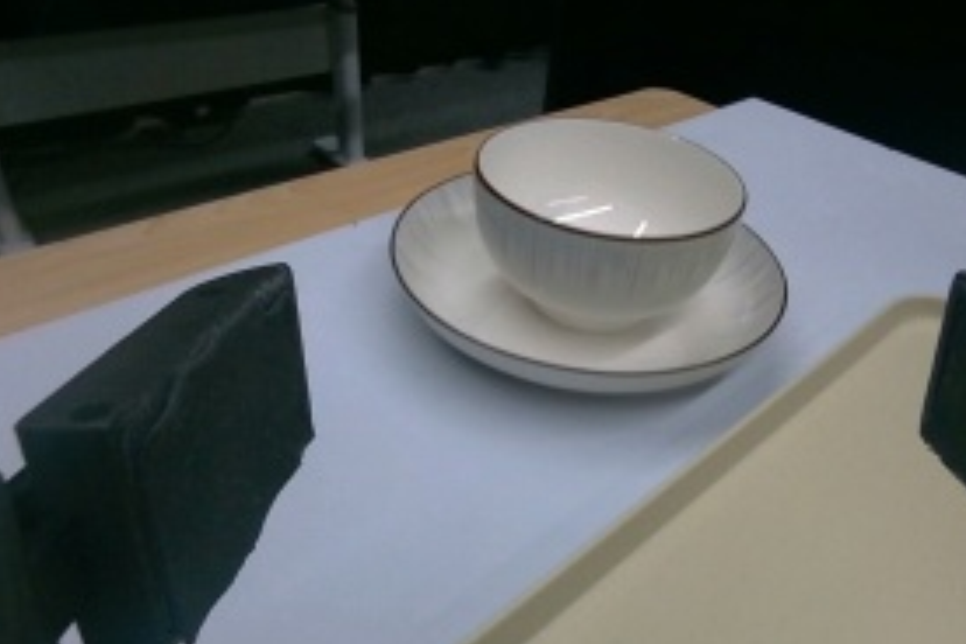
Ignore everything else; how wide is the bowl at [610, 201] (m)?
0.102

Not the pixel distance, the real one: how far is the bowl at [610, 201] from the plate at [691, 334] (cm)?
7.7

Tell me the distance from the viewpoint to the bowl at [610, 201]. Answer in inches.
14.6

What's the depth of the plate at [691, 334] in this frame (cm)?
35.1

